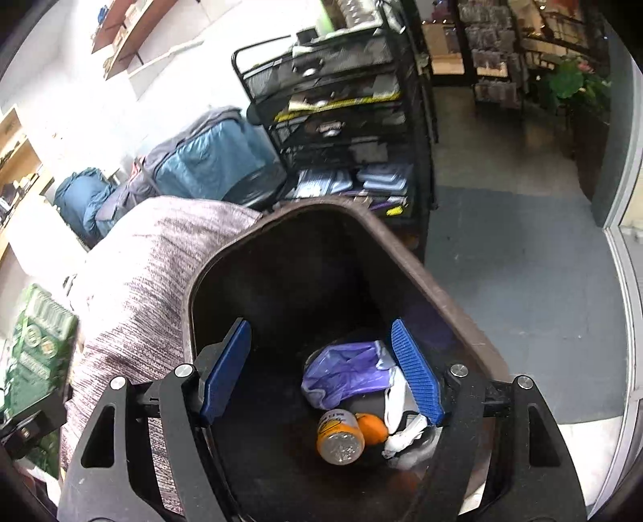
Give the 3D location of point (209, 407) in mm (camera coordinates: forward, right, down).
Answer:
(62, -36, 47)

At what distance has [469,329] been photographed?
0.133 m

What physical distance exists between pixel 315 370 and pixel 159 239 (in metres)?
0.305

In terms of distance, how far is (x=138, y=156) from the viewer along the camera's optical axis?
176.0 cm

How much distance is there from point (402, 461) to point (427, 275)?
314 mm

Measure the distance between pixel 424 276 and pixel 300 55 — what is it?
0.452m

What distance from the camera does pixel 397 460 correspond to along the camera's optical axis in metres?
0.271

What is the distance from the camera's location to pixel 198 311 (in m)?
0.229

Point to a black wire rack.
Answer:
(342, 121)

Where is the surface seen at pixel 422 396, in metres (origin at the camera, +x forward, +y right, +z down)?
(0.074, 0.035, 0.049)

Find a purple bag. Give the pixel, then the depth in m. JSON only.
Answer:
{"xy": [346, 374], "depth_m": 0.373}

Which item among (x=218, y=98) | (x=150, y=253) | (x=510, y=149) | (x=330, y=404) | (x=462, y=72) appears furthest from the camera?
(x=462, y=72)

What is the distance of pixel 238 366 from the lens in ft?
0.302

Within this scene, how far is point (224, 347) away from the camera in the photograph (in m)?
0.087

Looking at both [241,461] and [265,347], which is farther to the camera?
[265,347]

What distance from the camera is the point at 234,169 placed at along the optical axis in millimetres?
953

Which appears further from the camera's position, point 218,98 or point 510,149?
point 510,149

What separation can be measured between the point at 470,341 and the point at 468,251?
91.1 centimetres

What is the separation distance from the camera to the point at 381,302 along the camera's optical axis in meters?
0.311

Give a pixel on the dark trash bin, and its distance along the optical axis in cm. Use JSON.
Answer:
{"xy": [422, 273], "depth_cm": 17.0}
